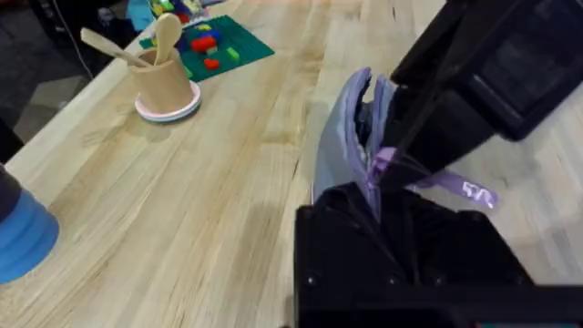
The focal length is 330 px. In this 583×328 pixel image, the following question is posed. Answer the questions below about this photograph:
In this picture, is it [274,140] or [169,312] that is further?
[274,140]

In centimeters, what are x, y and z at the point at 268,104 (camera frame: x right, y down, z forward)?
(-2.7, -8.1, 42.6)

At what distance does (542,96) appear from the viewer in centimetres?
11.0

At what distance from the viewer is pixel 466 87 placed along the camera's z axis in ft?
0.38

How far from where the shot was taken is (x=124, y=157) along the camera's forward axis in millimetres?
368

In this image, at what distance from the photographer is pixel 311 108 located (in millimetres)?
417

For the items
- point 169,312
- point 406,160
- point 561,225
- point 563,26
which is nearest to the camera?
point 563,26

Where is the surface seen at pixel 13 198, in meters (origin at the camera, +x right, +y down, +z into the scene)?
(-0.215, 0.024, 0.258)

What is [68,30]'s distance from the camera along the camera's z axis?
192.0 cm

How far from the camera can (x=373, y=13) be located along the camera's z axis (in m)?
0.59

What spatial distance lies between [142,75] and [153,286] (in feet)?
0.73

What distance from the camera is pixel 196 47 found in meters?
0.49

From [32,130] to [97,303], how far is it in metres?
1.69

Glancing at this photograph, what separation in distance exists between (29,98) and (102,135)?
1.80 meters

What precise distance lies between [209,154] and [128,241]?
12.1 cm

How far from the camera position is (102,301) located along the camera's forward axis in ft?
0.86

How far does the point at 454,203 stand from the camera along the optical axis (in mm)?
318

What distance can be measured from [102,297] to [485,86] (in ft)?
0.96

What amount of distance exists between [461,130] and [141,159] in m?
0.33

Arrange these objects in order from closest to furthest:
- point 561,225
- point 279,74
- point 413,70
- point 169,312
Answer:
point 413,70 → point 169,312 → point 561,225 → point 279,74

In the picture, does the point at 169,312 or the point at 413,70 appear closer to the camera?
the point at 413,70

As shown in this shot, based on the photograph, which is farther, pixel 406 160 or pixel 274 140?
pixel 274 140

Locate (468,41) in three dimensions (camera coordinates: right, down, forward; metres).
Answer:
(0.064, -0.045, 0.118)
